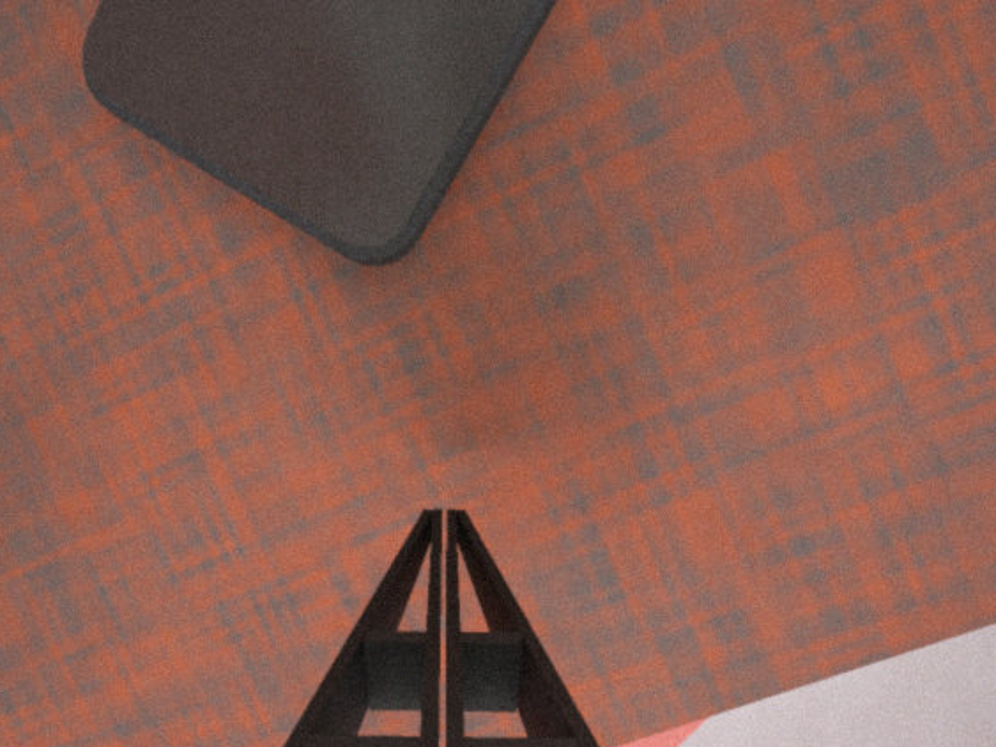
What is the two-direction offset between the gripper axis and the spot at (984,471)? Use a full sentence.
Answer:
To face the spot at (984,471) head-on, the hand should translate 10.1 cm to the right and 0.3 cm up.
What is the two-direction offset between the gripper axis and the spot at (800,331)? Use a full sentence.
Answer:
To face the spot at (800,331) head-on, the hand should translate 6.8 cm to the right and 2.7 cm up.
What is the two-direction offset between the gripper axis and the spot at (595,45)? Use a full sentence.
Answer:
To face the spot at (595,45) head-on, the hand should translate 2.8 cm to the right and 7.7 cm up.
